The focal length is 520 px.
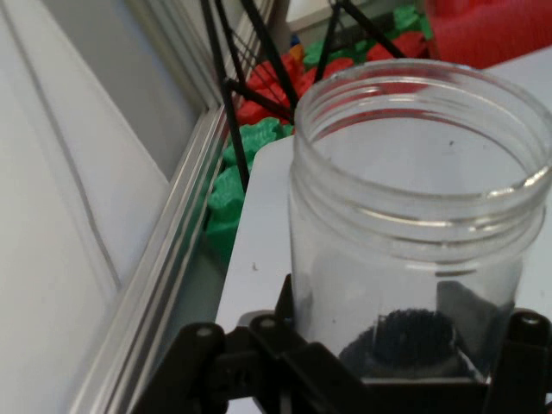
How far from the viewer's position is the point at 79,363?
67.6 centimetres

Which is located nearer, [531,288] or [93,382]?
[531,288]

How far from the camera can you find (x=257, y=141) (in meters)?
1.005

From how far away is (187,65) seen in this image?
3.573 feet

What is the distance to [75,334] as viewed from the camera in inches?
26.99

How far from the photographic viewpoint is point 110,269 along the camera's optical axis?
0.765 metres

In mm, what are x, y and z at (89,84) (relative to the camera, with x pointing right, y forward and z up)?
(-293, 824, 192)

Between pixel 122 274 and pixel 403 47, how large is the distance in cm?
70.0

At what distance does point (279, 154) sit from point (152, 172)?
251mm

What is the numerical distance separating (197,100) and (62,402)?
27.29 inches

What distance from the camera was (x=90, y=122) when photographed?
80.5 cm

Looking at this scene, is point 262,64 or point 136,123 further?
point 262,64

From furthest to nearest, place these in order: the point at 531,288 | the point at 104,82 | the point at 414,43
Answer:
the point at 414,43 > the point at 104,82 > the point at 531,288

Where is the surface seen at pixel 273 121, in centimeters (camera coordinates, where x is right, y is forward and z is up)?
(-0.5, 103.9, 17.1)

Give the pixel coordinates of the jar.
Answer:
(415, 216)

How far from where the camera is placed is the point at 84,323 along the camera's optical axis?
702 millimetres

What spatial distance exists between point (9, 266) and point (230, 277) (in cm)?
25.9

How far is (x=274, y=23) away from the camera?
1.595 m
